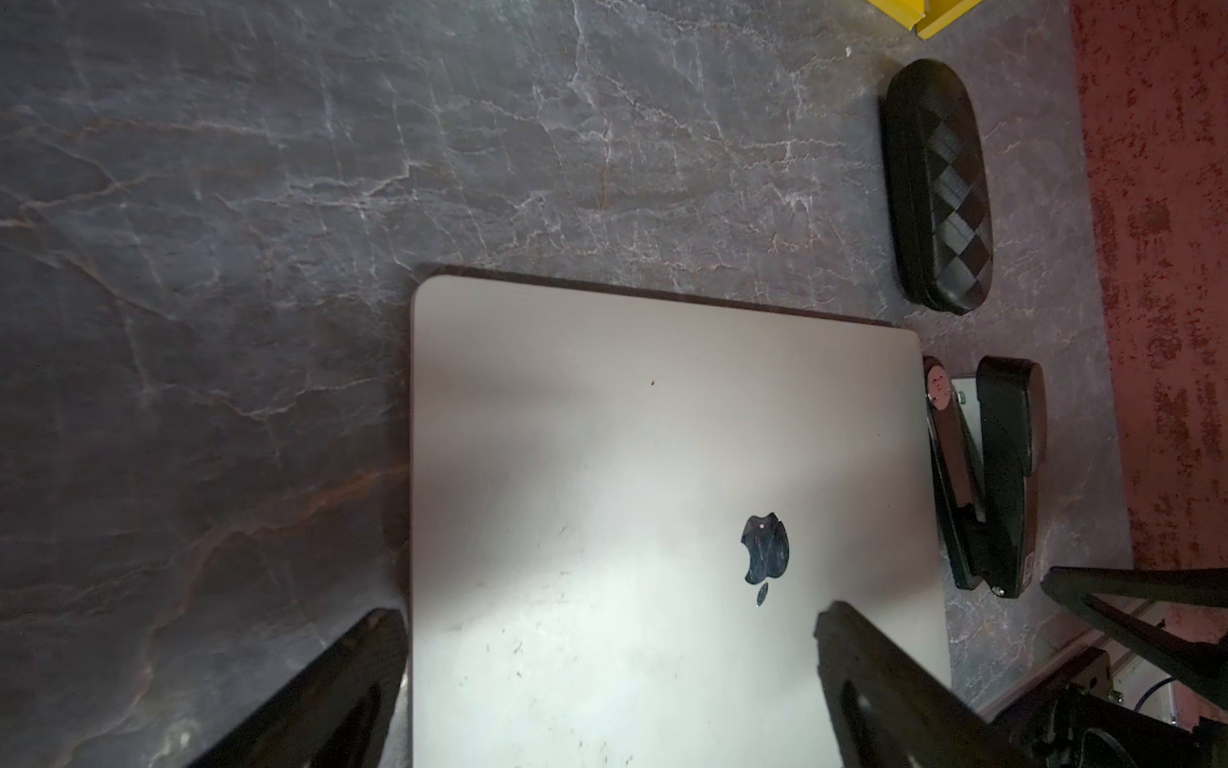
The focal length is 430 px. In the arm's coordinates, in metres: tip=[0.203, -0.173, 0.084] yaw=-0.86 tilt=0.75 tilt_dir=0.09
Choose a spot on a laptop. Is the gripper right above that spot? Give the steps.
Laptop: pixel (671, 462)
Spot straight below the gripper: (521, 555)
Offset right in the picture: about 0.065 m
Offset up in the picture: about 0.028 m
Picture right, in the arm's axes = (cos(yaw), sin(yaw)) = (cos(-0.86), sin(-0.86)) = (0.652, -0.758)
Picture up, in the arm's axes = (-sin(yaw), cos(yaw)) = (0.758, 0.652)
Move = offset right * picture right + offset up * picture up = 0.065 * (0.652, -0.758) + 0.028 * (0.758, 0.652) = (0.064, -0.031) m
New position = tip + move = (0.203, -0.173) + (0.064, -0.031) = (0.267, -0.204) m
Distance to move = sqrt(0.064^2 + (-0.031)^2) = 0.071 m
Lined up (within 0.02 m)? 0.071 >= 0.02, so no
